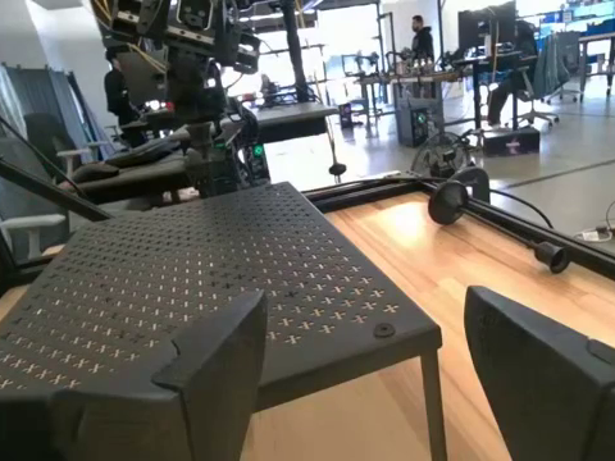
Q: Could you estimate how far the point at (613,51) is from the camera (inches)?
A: 181.2 inches.
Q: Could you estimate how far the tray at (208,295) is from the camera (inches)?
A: 9.4 inches.
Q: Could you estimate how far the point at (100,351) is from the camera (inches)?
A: 7.9 inches.
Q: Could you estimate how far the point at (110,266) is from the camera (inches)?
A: 11.9 inches.
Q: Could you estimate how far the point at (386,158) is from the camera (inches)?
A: 171.5 inches.
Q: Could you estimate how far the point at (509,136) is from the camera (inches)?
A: 157.4 inches.
